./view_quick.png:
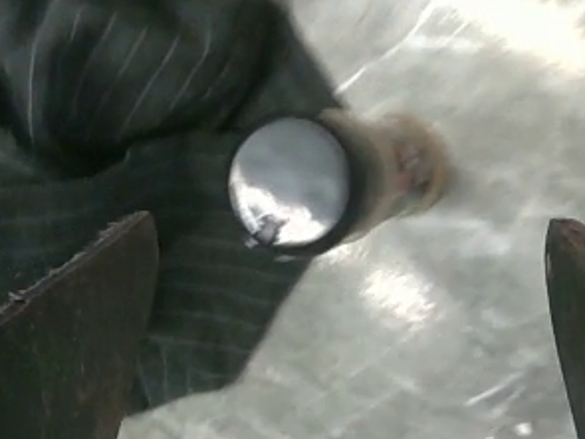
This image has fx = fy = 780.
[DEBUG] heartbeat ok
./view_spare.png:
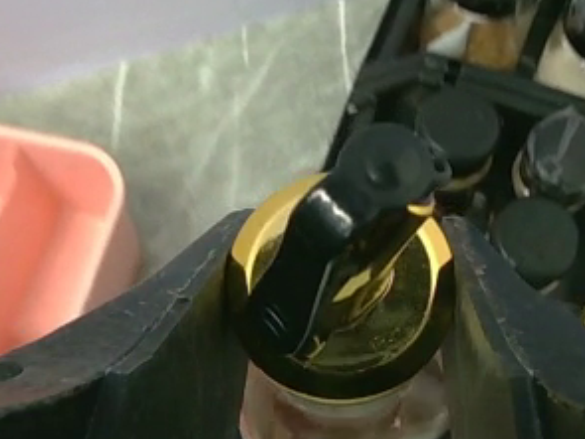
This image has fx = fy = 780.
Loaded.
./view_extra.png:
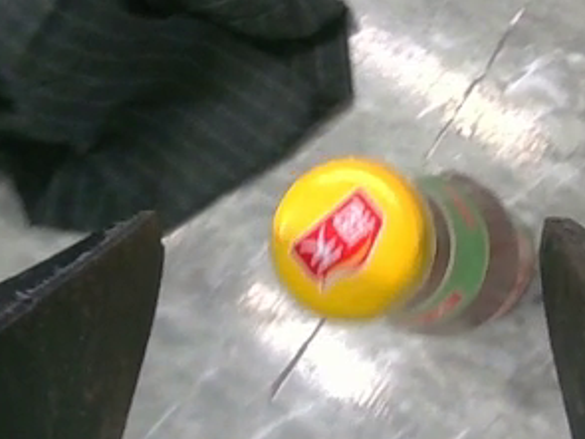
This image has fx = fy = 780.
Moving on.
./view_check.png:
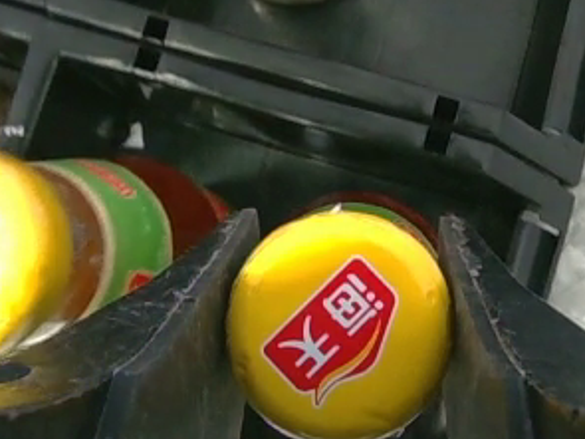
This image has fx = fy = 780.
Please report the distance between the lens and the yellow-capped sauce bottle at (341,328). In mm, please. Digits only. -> 110
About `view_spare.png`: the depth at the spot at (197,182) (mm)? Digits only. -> 476
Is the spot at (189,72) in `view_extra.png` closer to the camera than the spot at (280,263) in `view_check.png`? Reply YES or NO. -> NO.
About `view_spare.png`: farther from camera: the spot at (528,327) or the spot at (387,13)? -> spot at (387,13)
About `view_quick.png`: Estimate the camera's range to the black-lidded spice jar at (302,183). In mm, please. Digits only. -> 210
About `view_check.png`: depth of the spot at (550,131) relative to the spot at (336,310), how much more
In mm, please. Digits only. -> 144
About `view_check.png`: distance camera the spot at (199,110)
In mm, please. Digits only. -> 270
